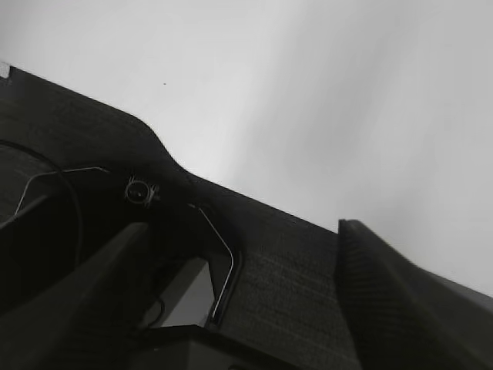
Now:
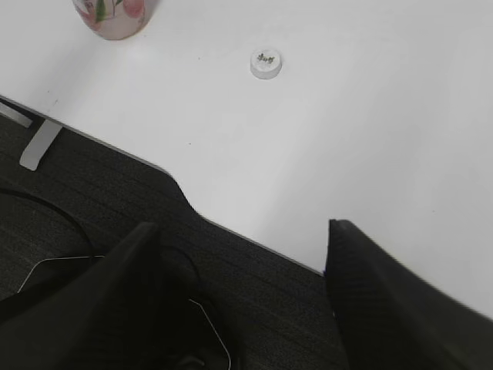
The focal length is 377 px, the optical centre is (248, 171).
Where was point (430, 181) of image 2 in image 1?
[452, 123]
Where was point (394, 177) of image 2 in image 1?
[410, 120]
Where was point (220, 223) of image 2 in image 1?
[213, 181]
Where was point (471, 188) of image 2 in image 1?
out of view
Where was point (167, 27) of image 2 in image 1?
out of view
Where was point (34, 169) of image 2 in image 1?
[10, 76]
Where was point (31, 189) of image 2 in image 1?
[12, 98]
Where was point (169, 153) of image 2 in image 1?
[145, 100]
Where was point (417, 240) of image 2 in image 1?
[430, 192]
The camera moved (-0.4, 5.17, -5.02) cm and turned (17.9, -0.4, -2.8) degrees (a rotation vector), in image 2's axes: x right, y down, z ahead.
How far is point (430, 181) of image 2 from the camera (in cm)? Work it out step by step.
Same point in image 1: (452, 123)
Lens distortion: small
With the camera's turn undone = (452, 123) rotated by (-17.9, 0.4, 2.8) degrees = (457, 252)
Parallax in y = 252 - 181 = 71 px
Pixels from centre = 252 - 171 = 81 px
Depth = (focal length * move down - pixels from centre * move ahead) / parallax = (377 * 5.17 - 81 * (-5.02)) / 71 = (1949.09 - (-406.62)) / 71 = 2355.71 / 71 = 33.2 cm
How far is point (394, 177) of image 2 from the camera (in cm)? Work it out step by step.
Same point in image 1: (410, 120)
Lens distortion: small
With the camera's turn undone = (410, 120) rotated by (-17.9, 0.4, 2.8) degrees = (414, 247)
Parallax in y = 247 - 177 = 70 px
Pixels from centre = 247 - 171 = 76 px
Depth = (focal length * move down - pixels from centre * move ahead) / parallax = (377 * 5.17 - 76 * (-5.02)) / 70 = (1949.09 - (-381.52)) / 70 = 2330.61 / 70 = 33.3 cm
